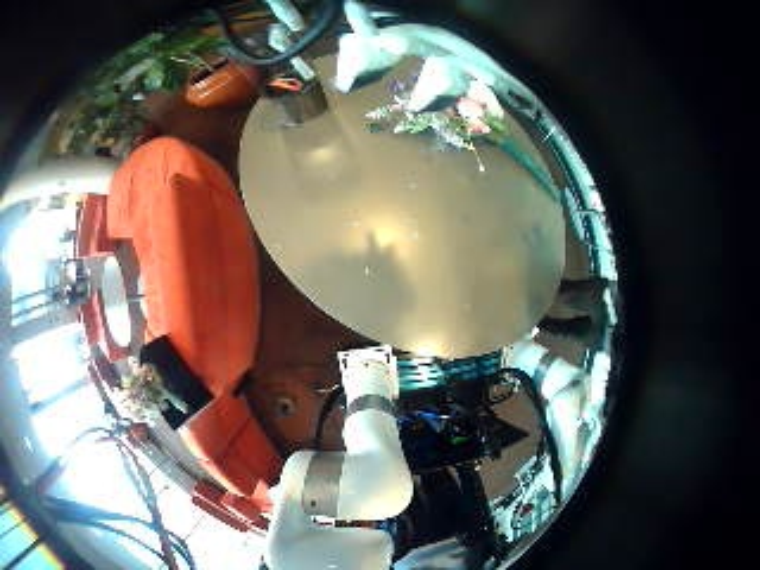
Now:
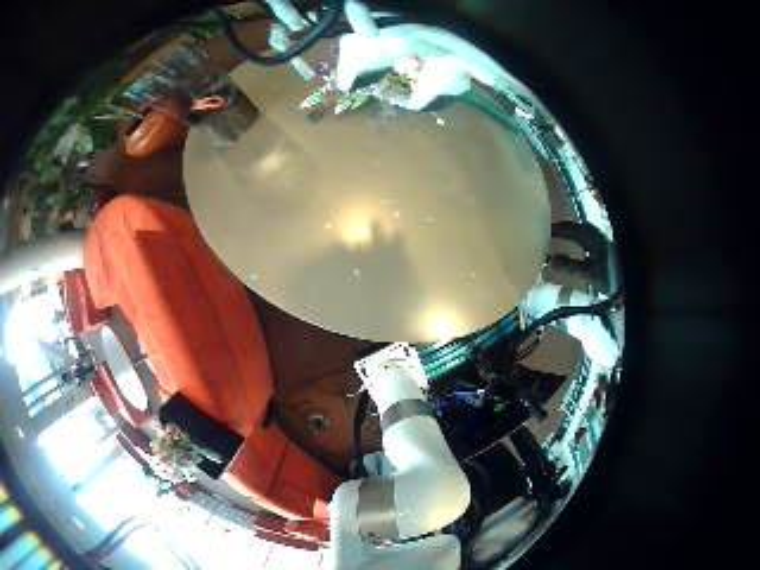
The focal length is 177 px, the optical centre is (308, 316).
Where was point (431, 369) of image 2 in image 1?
[404, 381]
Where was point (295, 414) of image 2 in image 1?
[266, 393]
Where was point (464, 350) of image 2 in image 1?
[440, 375]
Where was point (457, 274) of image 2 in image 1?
[452, 302]
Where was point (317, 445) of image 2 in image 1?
[277, 429]
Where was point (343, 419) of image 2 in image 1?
[309, 411]
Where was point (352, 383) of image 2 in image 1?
[328, 380]
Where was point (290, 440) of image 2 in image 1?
[254, 416]
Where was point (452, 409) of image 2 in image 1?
[412, 426]
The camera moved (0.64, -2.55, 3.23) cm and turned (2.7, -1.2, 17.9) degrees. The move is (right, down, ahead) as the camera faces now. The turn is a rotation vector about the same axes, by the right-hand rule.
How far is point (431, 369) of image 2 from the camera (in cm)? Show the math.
Match in image 1: (404, 381)
Lens distortion: too large to triangulate
Depth by eye ≈ 35.4 cm
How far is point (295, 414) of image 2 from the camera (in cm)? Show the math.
Match in image 1: (266, 393)
Lens distortion: too large to triangulate
Depth by eye ≈ 130.7 cm
